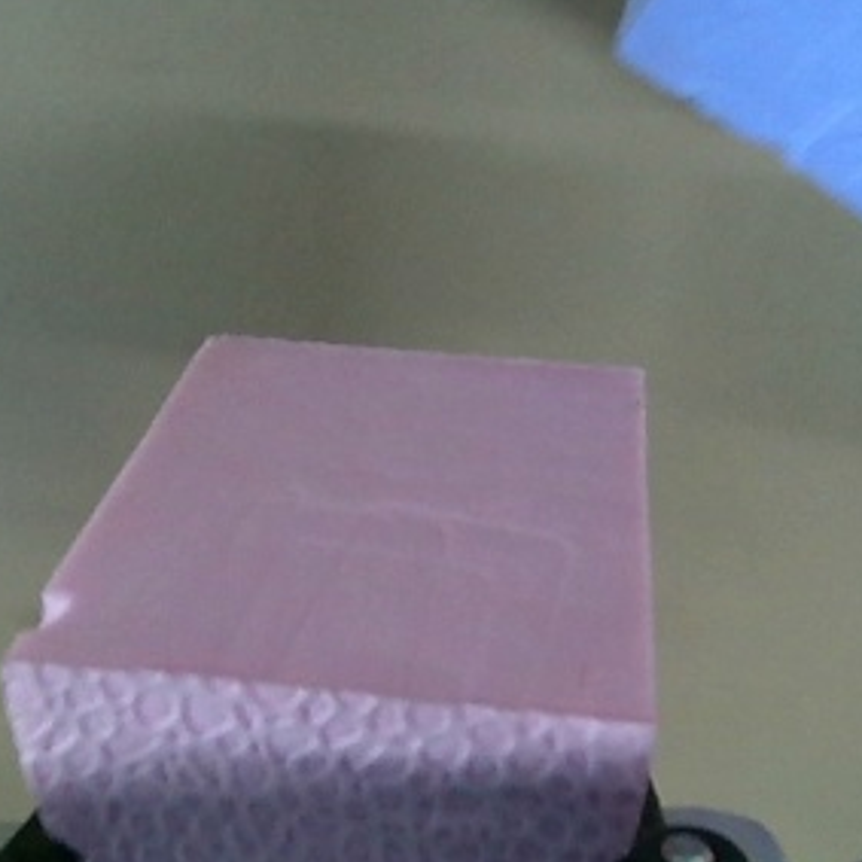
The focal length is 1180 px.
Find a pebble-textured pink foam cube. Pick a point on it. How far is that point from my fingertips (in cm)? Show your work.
Where the fingertips would meet: pixel (371, 741), depth ≈ 16.4 cm
Pebble-textured pink foam cube: pixel (330, 686), depth ≈ 10.8 cm
Ahead = object depth − fingertip depth = 10.8 − 16.4 = -5.6 cm
Right of the fingertips ≈ 0.0 cm
Down from the fingertips ≈ -2.6 cm
Distance = √(ahead² + right² + down²) = √((-5.6)² + 0.0² + (-2.6)²) = 6.2 cm
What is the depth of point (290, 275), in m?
0.291
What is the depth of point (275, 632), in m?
0.113
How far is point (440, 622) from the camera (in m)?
0.115
